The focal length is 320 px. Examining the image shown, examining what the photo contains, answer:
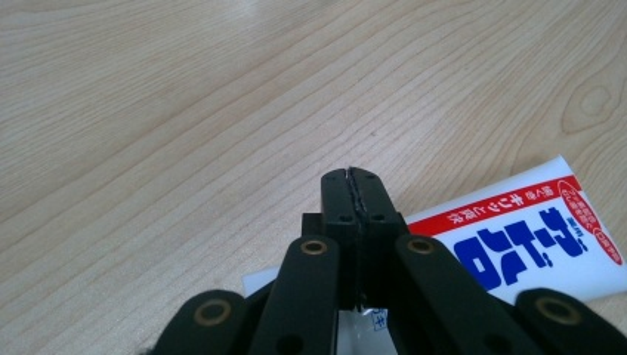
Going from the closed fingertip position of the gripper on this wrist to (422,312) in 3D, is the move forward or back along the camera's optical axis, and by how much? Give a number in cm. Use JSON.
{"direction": "back", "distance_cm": 5.4}

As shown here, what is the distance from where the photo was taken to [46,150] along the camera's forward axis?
13.8 cm

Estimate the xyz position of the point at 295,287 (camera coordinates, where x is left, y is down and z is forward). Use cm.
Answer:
(0.3, 2.1, 6.0)

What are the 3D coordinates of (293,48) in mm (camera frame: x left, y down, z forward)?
(10, -68, 170)

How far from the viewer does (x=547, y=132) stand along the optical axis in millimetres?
161

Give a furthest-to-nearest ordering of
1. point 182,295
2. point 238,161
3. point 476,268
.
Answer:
point 238,161 > point 182,295 > point 476,268

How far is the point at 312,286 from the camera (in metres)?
0.06

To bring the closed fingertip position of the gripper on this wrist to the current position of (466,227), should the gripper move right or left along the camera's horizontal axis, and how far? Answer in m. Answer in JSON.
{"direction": "right", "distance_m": 0.042}

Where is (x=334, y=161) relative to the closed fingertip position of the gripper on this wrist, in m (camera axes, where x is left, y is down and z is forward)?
(0.000, -0.013, 0.034)

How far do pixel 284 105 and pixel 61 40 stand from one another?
0.389 ft

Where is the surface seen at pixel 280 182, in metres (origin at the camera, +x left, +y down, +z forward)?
(0.014, 0.003, 0.141)

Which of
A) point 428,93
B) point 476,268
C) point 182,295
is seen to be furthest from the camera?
point 428,93

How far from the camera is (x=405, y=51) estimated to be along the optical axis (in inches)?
6.87

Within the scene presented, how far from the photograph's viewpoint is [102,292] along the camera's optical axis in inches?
4.69

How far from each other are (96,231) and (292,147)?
0.09 m

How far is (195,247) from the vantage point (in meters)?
0.13

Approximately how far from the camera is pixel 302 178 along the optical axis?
14.2 centimetres

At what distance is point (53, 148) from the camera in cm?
13.9

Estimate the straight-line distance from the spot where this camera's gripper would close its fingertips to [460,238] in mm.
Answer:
41

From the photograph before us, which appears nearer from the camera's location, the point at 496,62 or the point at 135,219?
the point at 135,219

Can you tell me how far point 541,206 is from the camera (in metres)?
0.13

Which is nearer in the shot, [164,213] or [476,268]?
[476,268]

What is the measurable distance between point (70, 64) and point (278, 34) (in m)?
0.10

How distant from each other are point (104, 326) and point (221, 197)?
62 millimetres

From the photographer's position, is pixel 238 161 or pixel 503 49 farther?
pixel 503 49

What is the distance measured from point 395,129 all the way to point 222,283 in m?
0.10

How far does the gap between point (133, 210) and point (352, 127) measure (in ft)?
0.34
